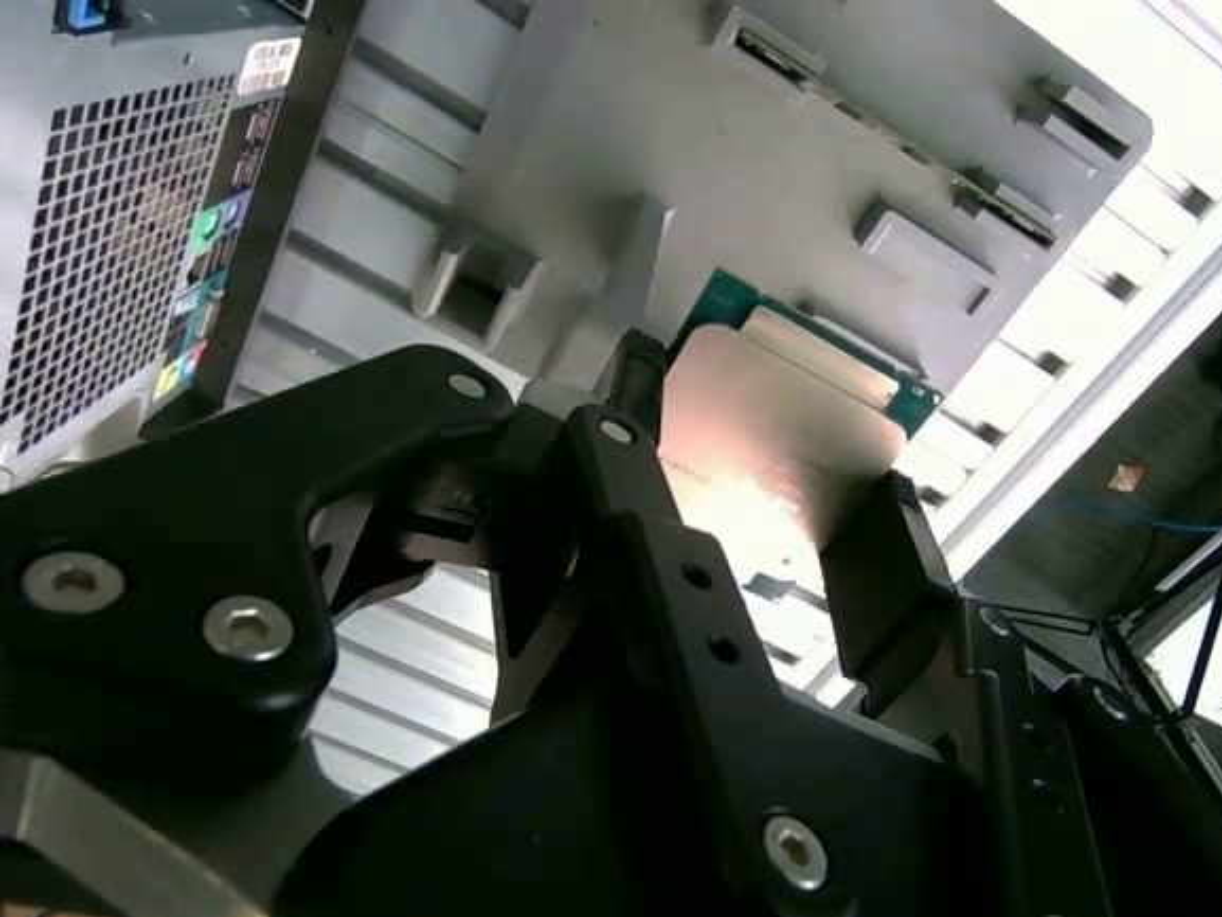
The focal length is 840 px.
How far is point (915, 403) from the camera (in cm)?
15.3
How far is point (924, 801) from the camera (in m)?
0.084
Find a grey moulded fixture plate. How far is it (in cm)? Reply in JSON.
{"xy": [778, 121], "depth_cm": 30.6}
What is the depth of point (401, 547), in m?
0.106
